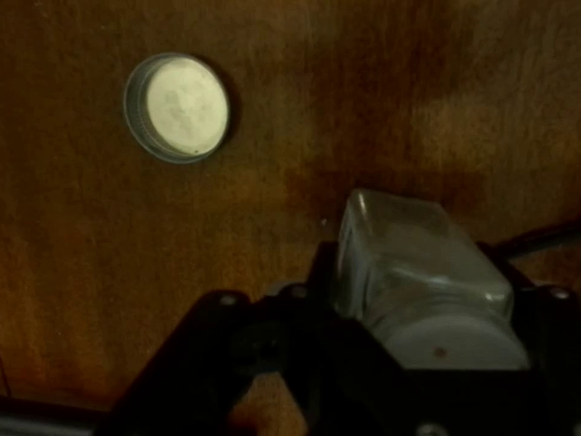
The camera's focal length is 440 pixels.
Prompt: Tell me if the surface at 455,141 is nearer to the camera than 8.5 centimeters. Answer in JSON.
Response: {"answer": false}

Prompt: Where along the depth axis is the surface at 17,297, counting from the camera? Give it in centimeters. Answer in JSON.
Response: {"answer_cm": 23.5}

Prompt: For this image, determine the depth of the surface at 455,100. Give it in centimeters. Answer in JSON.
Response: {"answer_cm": 18.1}

